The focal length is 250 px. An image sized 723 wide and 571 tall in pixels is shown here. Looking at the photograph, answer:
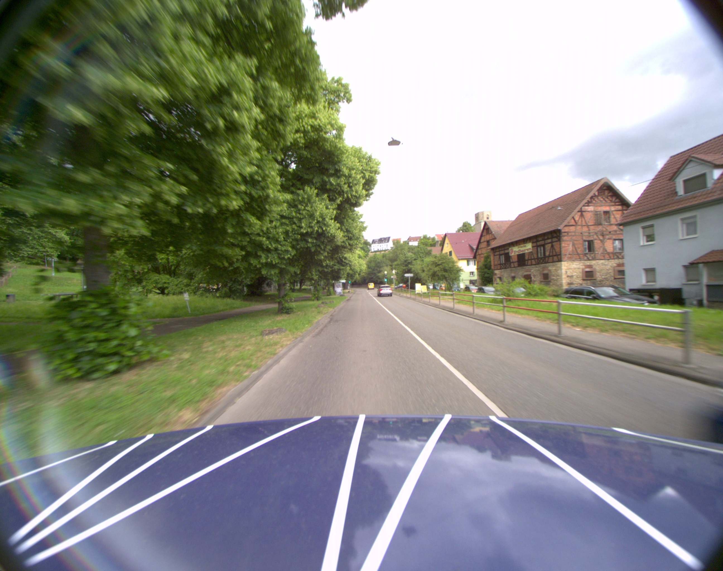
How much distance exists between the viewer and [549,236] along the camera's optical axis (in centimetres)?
2662

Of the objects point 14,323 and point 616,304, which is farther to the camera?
point 14,323

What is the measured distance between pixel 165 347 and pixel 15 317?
57.2 ft

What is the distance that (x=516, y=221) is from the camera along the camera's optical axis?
118 ft

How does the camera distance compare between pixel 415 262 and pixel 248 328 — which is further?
pixel 415 262

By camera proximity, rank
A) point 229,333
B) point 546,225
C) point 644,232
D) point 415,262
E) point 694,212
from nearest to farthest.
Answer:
point 229,333 < point 694,212 < point 644,232 < point 546,225 < point 415,262

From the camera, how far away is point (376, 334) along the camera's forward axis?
28.8ft

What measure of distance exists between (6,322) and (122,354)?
1957 centimetres

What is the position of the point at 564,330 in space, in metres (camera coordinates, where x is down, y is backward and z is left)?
(1.33, -7.97, -6.33)

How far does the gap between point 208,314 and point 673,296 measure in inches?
1164

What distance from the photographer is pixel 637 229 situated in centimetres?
1785

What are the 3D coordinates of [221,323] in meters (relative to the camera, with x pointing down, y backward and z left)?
(1.75, -12.72, 7.10)

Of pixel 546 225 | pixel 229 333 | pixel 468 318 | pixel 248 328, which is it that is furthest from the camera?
pixel 546 225

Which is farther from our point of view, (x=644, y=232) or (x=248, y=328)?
(x=644, y=232)

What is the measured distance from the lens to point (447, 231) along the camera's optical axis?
6434cm

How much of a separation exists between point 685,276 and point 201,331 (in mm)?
26623

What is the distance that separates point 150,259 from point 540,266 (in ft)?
108

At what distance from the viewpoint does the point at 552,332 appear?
782cm

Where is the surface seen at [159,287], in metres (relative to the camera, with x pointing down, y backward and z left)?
(-0.05, -25.64, 20.56)

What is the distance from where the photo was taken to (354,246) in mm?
14390

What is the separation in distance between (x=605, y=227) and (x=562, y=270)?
6.08 meters

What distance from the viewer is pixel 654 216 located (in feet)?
54.1

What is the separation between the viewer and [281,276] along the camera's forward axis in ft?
41.3
